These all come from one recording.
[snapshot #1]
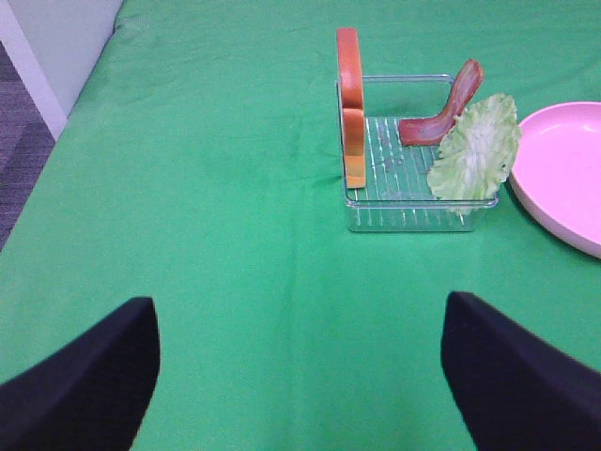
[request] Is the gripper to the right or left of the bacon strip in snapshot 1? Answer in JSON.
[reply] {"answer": "left"}
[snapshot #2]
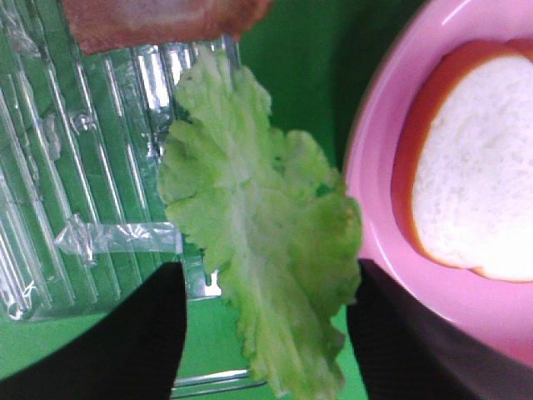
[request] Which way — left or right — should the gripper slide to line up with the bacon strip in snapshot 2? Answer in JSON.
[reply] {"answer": "left"}
